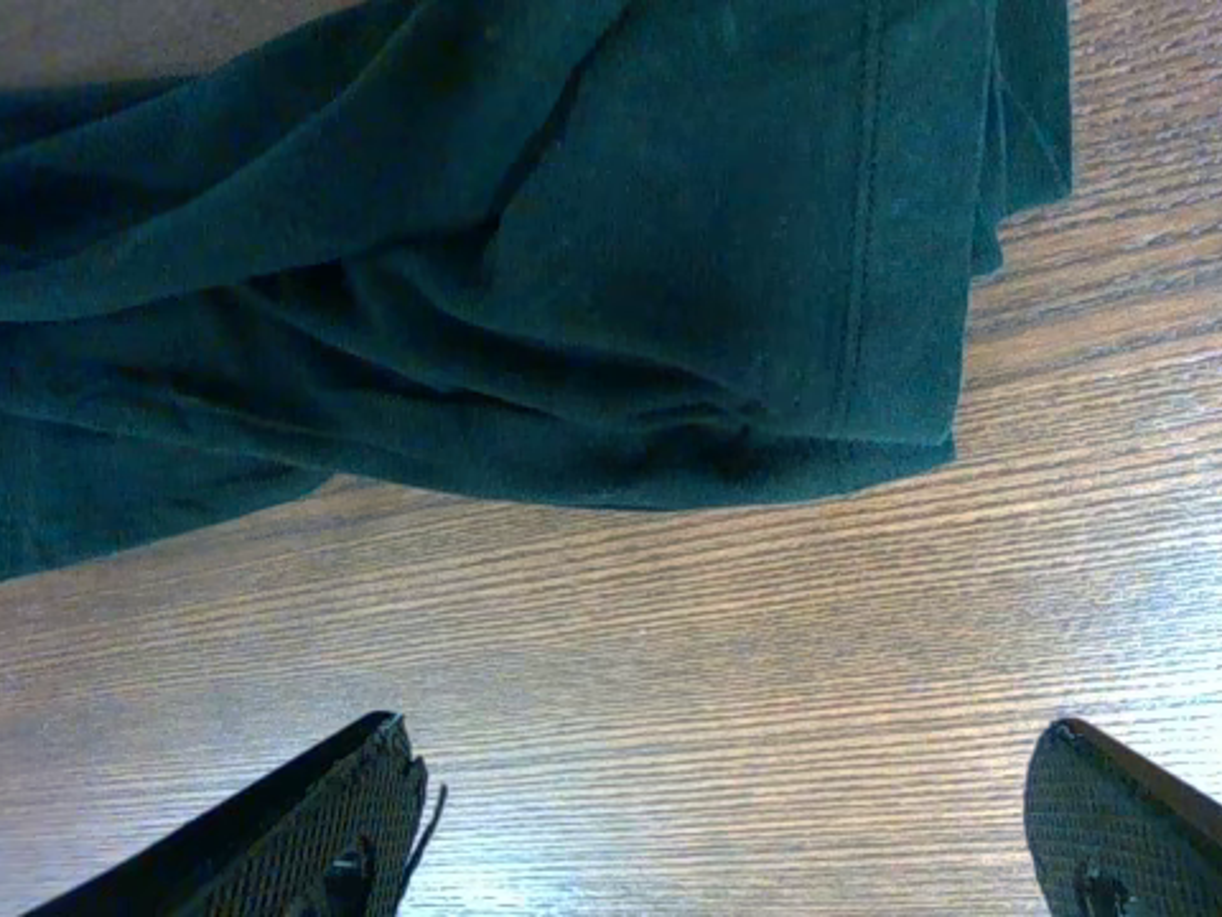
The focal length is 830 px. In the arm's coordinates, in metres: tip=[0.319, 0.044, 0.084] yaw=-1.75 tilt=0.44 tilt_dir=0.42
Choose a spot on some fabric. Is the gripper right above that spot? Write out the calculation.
Fabric: at (543, 250)
Going straight down, the gripper lands at: (831, 582)
Offset right in the picture ≈ -0.062 m
Offset up in the picture ≈ 0.073 m
Picture right, in the arm's axes = (cos(yaw), sin(yaw)) = (cos(-1.75), sin(-1.75)) = (-0.178, -0.984)
Picture up, in the arm's axes = (-sin(yaw), cos(yaw)) = (0.984, -0.178)
Move = offset right * picture right + offset up * picture up = -0.062 * (-0.178, -0.984) + 0.073 * (0.984, -0.178) = (0.083, 0.048) m
New position = tip + move = (0.319, 0.044) + (0.083, 0.048) = (0.402, 0.092) m
Distance to move = sqrt(0.083^2 + 0.048^2) = 0.096 m
Lined up (within 0.02 m)? 0.096 >= 0.02, so no
